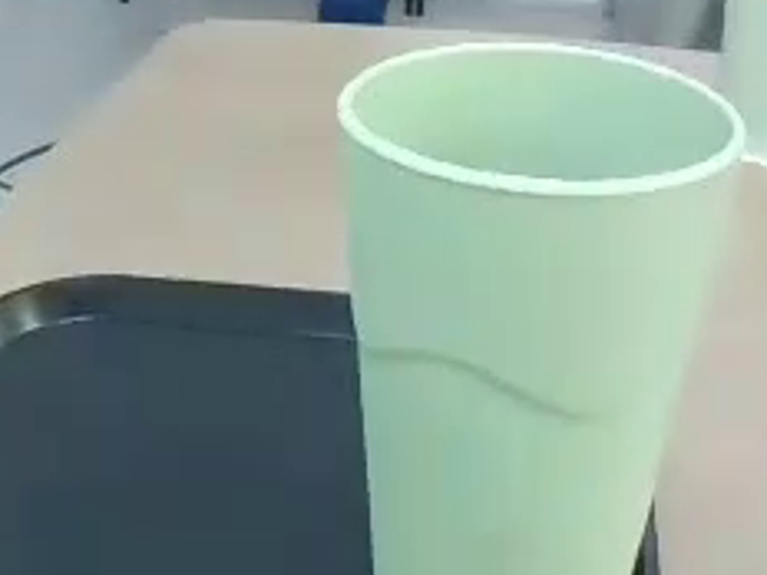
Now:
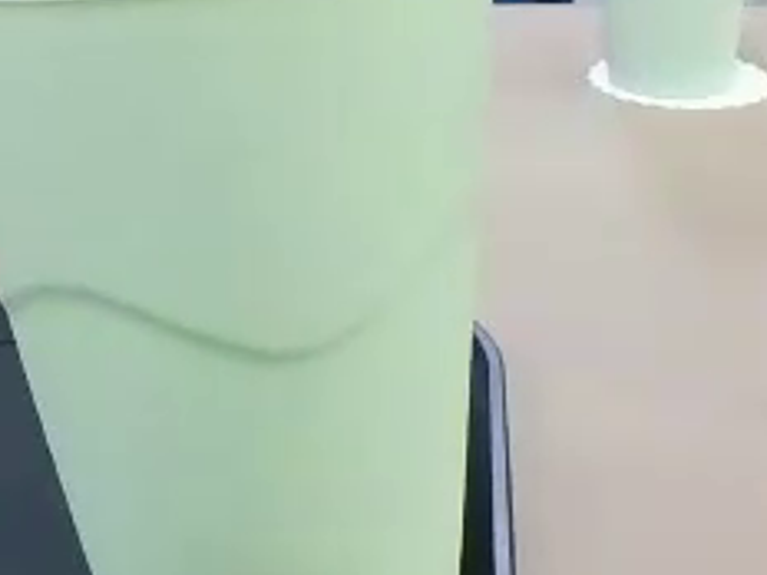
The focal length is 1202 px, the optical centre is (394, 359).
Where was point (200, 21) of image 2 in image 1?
[585, 216]
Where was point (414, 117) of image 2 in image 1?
[689, 275]
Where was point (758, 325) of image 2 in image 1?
out of view
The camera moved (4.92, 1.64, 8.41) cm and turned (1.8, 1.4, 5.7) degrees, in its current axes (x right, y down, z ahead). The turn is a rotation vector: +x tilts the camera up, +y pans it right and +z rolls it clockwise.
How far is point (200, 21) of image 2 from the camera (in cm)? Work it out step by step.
In image 1: (585, 216)
Lens distortion: too large to triangulate
Depth by eye: about 13.2 cm
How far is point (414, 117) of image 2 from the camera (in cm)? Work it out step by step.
In image 1: (689, 275)
Lens distortion: small
Without the rotation = (689, 275) rotated by (-1.8, -1.4, -5.7) degrees = (650, 286)
Parallax in x = 650 - 414 = 236 px
Pixels from centre = 650 - 394 = 256 px
Depth = (focal length * move right - pixels from centre * move ahead) / parallax = (1202 * 4.92 - 256 * 8.41) / 236 = (5913.84 - 2152.96) / 236 = 3760.88 / 236 = 15.9 cm
